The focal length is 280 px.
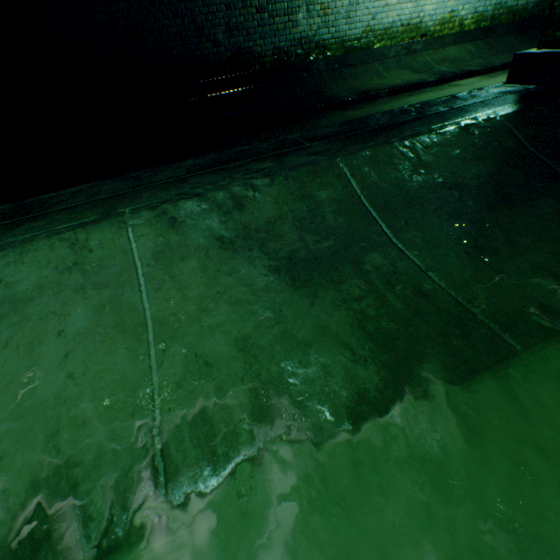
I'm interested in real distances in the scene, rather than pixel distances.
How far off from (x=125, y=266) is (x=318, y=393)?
1074 mm

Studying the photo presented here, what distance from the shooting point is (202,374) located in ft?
3.47

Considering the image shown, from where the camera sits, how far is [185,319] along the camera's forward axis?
1.23 metres

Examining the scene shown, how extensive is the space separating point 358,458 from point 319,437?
0.57 ft

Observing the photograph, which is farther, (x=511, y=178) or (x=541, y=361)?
(x=511, y=178)

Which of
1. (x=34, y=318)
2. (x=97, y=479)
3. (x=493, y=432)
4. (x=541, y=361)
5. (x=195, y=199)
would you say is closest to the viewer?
(x=97, y=479)

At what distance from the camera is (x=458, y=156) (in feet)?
5.83

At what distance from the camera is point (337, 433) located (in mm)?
861

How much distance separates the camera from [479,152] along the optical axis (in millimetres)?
1800

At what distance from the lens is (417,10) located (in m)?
6.06

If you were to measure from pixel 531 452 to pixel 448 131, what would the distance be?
1.84m

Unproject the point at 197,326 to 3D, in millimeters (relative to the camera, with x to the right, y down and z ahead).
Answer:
(-354, 201, 1200)

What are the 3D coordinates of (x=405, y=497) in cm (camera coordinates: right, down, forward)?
(37, 64, 82)

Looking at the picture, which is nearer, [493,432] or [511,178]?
[493,432]

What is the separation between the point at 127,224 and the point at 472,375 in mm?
1649

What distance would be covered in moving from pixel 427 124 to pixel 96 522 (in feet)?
8.73

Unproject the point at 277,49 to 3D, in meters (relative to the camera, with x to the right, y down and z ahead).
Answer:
(-0.04, -4.59, 5.57)

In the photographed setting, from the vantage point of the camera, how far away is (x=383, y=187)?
5.40 ft

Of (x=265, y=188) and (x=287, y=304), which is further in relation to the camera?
(x=265, y=188)

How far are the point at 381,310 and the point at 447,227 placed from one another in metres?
0.69

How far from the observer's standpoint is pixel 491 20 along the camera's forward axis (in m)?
6.73

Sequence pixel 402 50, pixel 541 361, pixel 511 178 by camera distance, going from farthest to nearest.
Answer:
1. pixel 402 50
2. pixel 511 178
3. pixel 541 361

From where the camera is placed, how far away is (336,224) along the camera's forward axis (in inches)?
59.6
